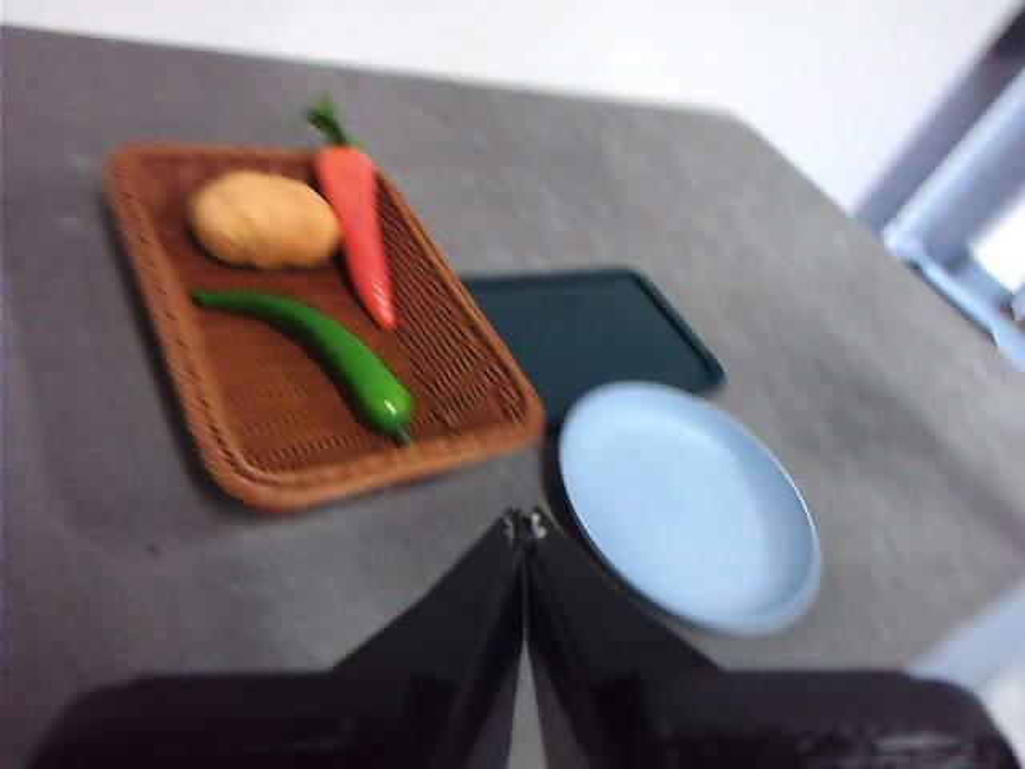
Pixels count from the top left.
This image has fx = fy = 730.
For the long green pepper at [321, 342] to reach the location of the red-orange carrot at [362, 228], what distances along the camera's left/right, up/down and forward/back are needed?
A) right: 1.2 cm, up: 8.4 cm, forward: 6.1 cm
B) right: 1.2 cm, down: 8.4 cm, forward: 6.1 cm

A

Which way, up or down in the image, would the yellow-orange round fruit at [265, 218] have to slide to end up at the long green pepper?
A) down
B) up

A

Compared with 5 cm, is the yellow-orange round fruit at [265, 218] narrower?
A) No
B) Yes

A

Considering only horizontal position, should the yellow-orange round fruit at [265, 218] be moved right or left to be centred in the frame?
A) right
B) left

A

